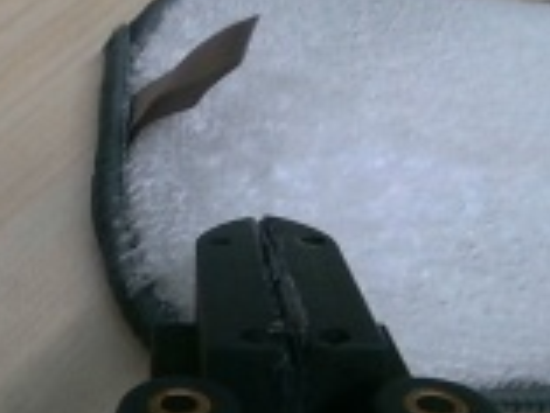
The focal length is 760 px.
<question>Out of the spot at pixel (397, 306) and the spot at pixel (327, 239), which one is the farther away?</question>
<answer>the spot at pixel (397, 306)</answer>
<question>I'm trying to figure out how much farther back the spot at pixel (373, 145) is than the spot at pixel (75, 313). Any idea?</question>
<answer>2.4 cm</answer>
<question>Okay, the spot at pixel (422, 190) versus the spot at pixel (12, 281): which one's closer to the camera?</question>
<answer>the spot at pixel (12, 281)</answer>
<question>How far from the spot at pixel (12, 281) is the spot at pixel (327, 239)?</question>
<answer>5.6 cm</answer>
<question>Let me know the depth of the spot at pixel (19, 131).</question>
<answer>13.8 cm</answer>
